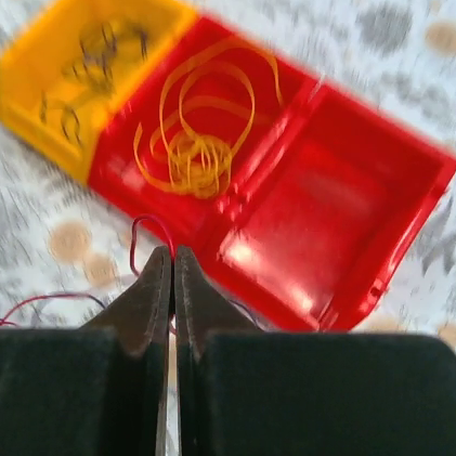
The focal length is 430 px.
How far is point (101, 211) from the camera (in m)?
0.406
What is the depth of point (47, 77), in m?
0.423
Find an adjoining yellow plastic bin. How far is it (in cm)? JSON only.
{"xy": [38, 66], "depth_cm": 40.5}
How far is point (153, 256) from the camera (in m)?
0.130
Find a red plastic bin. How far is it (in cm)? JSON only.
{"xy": [351, 218], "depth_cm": 38.4}
